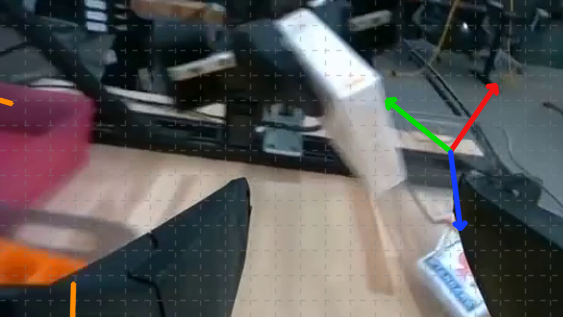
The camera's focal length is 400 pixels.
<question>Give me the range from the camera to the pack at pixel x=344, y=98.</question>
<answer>7.1 inches, roughly.</answer>
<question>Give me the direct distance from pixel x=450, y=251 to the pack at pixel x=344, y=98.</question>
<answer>Around 10.3 inches, point to point.</answer>
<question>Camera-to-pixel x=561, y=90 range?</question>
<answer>Looks like 158.8 inches.</answer>
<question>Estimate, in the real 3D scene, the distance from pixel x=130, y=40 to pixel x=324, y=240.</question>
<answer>It's about 58.3 inches.</answer>
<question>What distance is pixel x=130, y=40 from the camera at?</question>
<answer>Looks like 64.8 inches.</answer>
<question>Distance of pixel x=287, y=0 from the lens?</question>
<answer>Estimated at 11.1 inches.</answer>
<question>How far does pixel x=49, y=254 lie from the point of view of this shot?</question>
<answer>Close to 11.9 inches.</answer>
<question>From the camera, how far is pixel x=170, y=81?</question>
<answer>Somewhere near 10.8 inches.</answer>
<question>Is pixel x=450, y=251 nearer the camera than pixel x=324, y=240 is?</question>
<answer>yep</answer>
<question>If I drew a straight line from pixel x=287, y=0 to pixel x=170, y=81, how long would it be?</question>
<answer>Looks like 3.9 inches.</answer>
